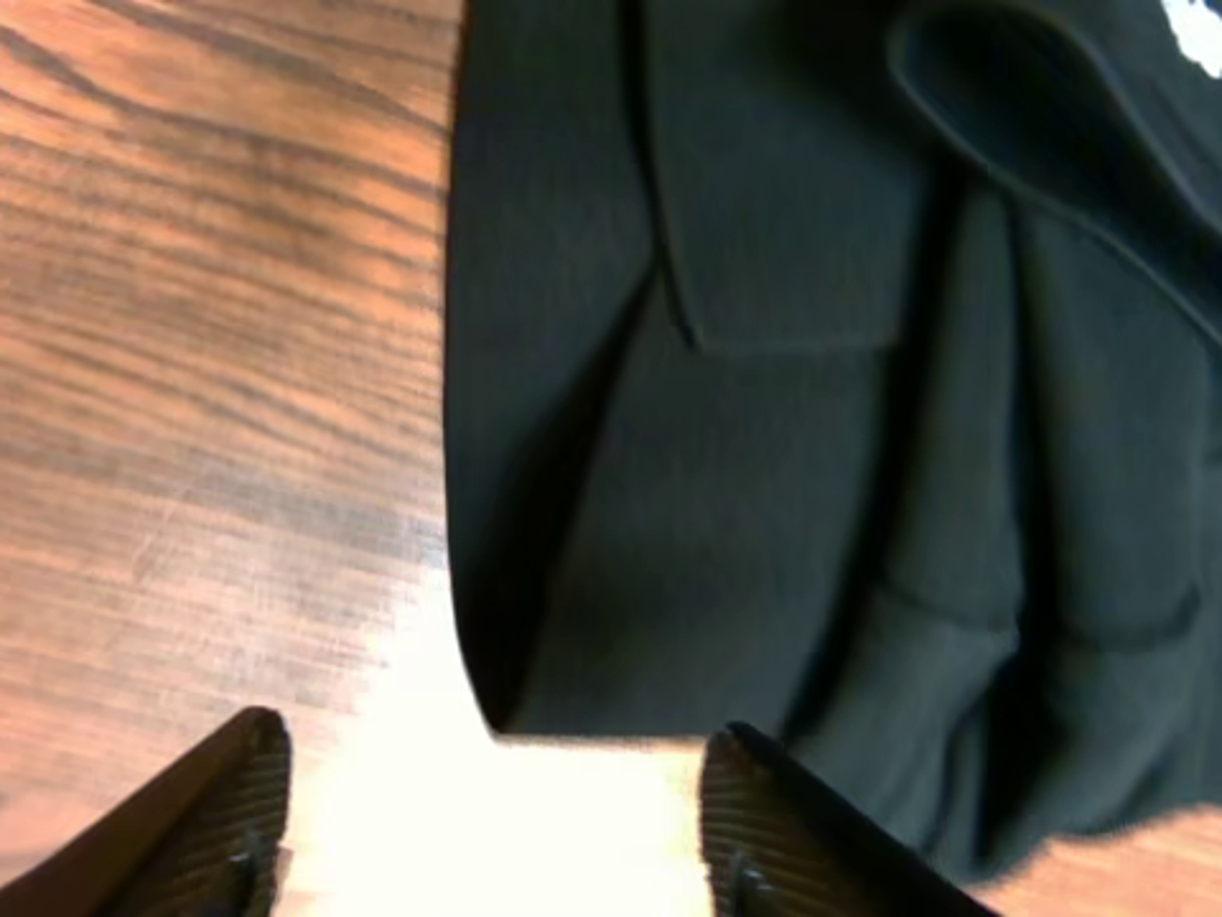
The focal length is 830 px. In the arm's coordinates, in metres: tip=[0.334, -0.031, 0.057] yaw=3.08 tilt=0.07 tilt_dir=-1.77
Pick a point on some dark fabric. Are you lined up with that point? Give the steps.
Dark fabric: pixel (882, 250)
Where the gripper would land: (495, 518)
Offset right in the image ≈ 0.060 m
Offset up in the image ≈ 0.050 m
Image right, in the arm's axes = (cos(yaw), sin(yaw)) = (cos(3.08), sin(3.08)) = (-0.998, 0.062)
Image up, in the arm's axes = (-sin(yaw), cos(yaw)) = (-0.062, -0.998)
Move = offset right × image right + offset up × image up = 0.060 × (-0.998, 0.062) + 0.050 × (-0.062, -0.998) = (-0.063, -0.046) m
New position = tip + move = (0.334, -0.031) + (-0.063, -0.046) = (0.271, -0.077) m
Length of the move = √((-0.063)² + (-0.046)²) = 0.078 m
Lined up (within 0.02 m)? 0.078 ≥ 0.02, so no
